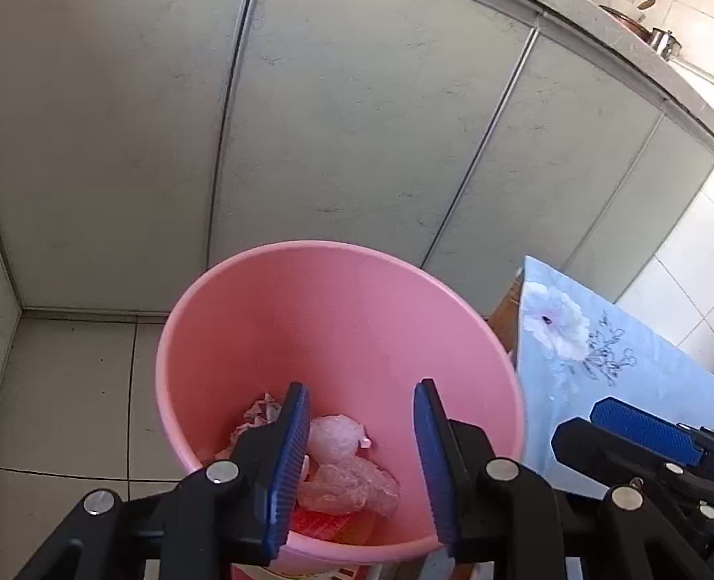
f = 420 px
The distance between the lens and pixel (443,198) is 0.689 metres.
Depth-wise, of pixel (39,221) and pixel (657,94), the nearer is pixel (39,221).
The distance from the camera to pixel (443,152) is 0.621 metres.
